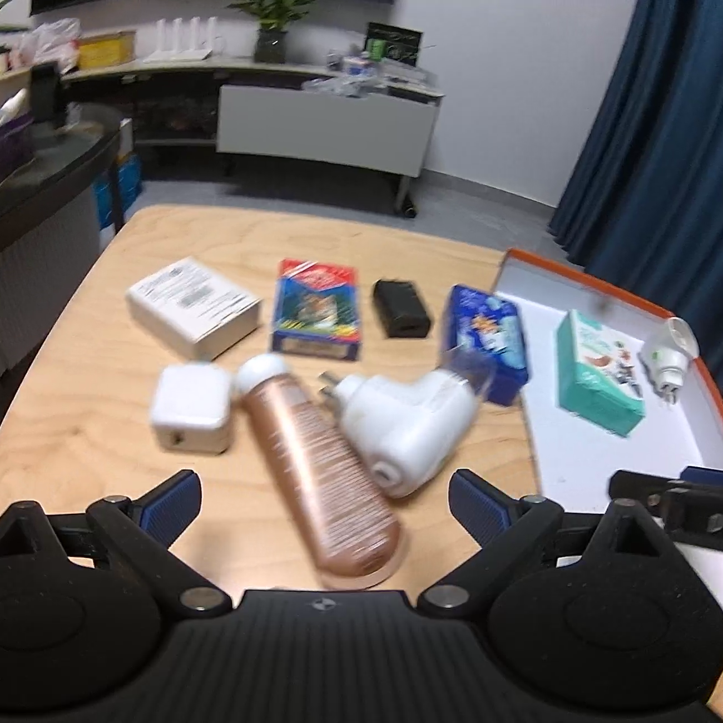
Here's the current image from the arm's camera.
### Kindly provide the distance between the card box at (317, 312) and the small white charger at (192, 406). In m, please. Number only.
0.114

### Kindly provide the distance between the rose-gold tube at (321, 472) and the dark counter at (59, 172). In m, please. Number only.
0.382

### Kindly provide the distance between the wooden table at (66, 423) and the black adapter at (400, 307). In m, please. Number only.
0.233

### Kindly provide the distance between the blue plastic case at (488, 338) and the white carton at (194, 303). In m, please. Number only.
0.195

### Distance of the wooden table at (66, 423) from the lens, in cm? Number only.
20.7

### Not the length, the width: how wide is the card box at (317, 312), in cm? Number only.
5.7

